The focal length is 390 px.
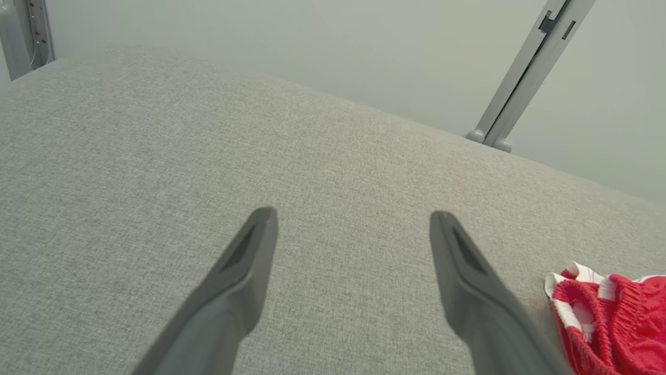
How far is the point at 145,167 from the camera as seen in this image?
28.9cm

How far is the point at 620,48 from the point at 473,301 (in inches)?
34.01

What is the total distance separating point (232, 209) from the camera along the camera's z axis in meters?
0.28

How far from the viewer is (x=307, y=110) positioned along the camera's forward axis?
1.386ft

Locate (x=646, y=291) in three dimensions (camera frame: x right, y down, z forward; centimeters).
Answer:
(21.8, 7.2, 25.0)

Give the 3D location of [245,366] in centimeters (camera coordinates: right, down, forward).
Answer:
(-4.7, 9.6, 20.0)

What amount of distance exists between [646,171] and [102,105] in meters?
1.05

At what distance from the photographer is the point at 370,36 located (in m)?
0.76

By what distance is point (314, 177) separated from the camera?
12.85 inches

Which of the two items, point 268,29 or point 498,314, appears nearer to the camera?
point 498,314

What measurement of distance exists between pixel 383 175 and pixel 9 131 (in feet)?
1.00

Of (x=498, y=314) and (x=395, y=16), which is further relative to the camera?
(x=395, y=16)

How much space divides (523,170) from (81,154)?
458 mm

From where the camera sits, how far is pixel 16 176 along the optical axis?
0.26 m

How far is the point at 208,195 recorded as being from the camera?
28.2cm

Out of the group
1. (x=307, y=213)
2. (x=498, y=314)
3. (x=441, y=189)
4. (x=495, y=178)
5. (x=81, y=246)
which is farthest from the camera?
(x=495, y=178)

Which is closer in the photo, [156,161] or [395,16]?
[156,161]

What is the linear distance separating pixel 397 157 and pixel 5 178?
0.32 metres

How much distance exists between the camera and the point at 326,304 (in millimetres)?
238

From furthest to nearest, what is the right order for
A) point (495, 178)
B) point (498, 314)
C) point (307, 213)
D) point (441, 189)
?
point (495, 178) > point (441, 189) > point (307, 213) > point (498, 314)

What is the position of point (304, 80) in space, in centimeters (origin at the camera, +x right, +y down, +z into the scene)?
(-5.9, -23.3, 83.6)

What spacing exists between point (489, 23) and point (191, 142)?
632mm

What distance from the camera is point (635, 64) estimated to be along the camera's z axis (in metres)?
0.71
